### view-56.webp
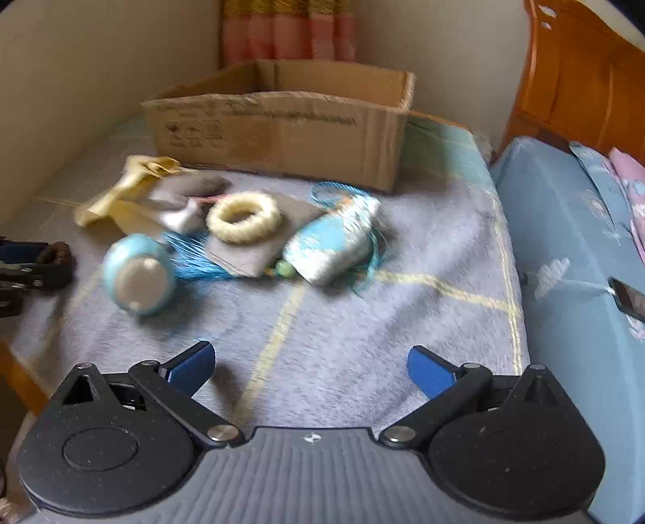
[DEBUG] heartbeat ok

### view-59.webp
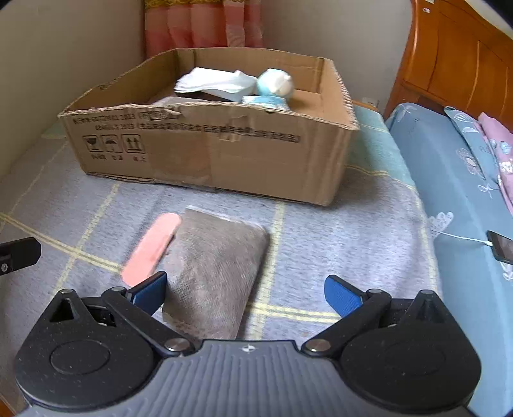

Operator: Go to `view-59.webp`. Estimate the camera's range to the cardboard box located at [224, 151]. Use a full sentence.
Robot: The z-distance from the camera to the cardboard box located at [224, 151] is 0.161 metres.
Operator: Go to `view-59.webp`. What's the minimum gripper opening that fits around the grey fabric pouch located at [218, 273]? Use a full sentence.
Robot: The grey fabric pouch located at [218, 273] measures 0.063 metres across.
